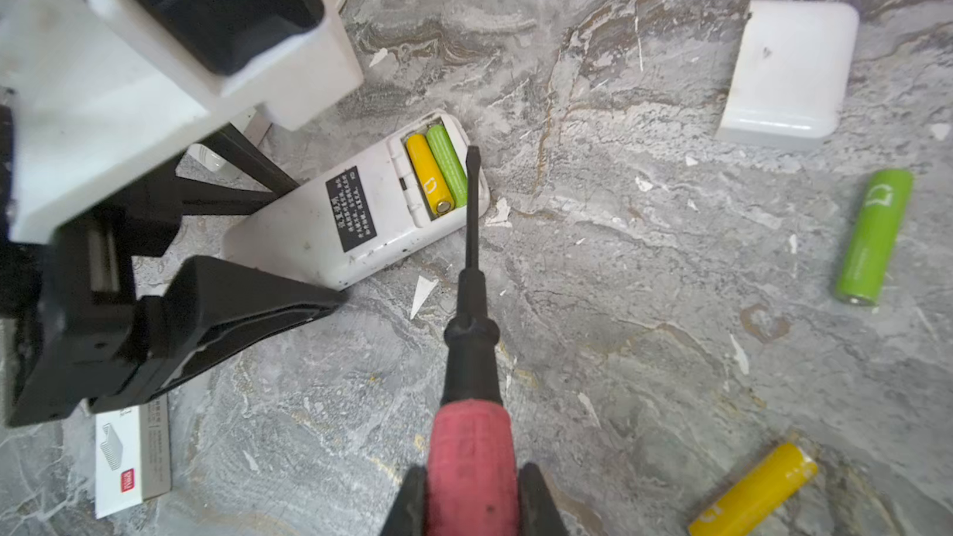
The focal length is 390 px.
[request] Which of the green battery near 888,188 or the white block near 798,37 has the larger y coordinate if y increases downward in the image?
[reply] The green battery.
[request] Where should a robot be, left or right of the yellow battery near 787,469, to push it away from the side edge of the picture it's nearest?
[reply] Right.
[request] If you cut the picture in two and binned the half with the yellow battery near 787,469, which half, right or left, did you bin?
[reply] Right.
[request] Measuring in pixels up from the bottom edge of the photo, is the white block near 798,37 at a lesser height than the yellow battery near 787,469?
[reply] No.
